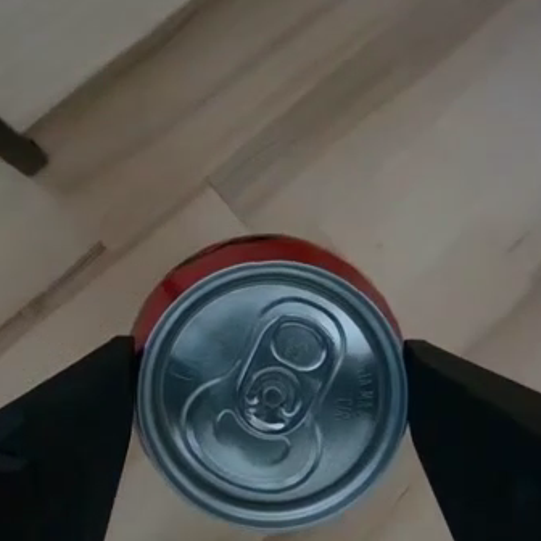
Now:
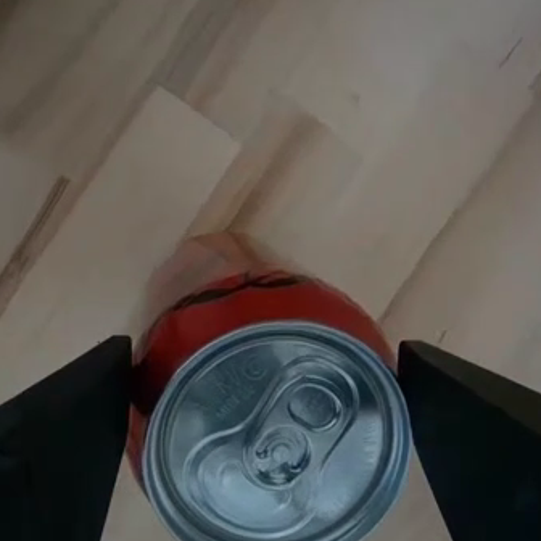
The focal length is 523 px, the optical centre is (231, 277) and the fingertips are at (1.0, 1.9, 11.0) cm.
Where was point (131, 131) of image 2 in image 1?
[175, 219]
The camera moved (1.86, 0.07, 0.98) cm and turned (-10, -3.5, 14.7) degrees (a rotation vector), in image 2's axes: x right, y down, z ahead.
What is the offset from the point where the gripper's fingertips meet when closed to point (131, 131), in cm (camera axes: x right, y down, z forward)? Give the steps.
Match in image 1: (175, 219)
Lens distortion: small
Corrected for the turn = (175, 219) rotated by (10, 3.5, -14.7) degrees = (180, 138)
Shift in x = 180 - 131 = 49 px
Pixels from centre = 180 - 231 = -51 px
Depth = (focal length * move right - pixels from centre * move ahead) / shift = (523 * 1.86 - (-51) * 0.98) / 49 = (972.78 - (-49.98)) / 49 = 1022.76 / 49 = 20.9 cm
Right of the camera = (x - centre x) * depth / focal length = (131 - 231) * 20.9 / 523 = -4.0 cm
Down from the camera = (y - centre y) * depth / focal length = (131 - 277) * 20.9 / 523 = -5.8 cm
Offset = (right, down, depth) - fingertips = (-4.0, -5.8, 20.9) - (1.0, 1.9, 11.0) = (-5.0, -7.7, 9.9) cm
Would closing now pinch that exact spot? no
